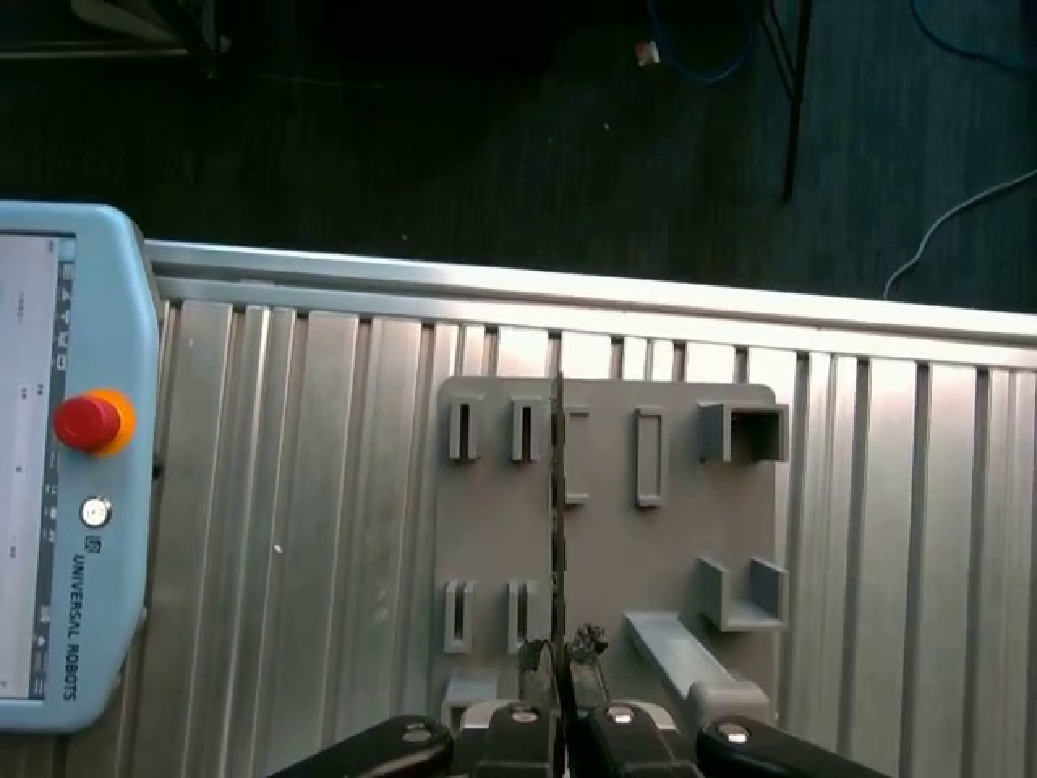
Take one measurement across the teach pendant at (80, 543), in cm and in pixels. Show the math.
True span ≈ 28.9 cm
Edge pixels: (80, 205), (80, 728)
Apparent span = 728 - 205 = 523 px
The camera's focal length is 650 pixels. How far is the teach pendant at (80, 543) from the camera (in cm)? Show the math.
Depth = focal length · true span / apparent span = 650 · 28.9 / 523 = 35.9 cm
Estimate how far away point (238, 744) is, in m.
0.384
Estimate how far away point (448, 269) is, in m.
0.400
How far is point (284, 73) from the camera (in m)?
1.208
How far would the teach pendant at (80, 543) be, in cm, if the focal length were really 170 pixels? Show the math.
Depth = focal length · true span / apparent span = 170 · 28.9 / 523 = 9.4 cm
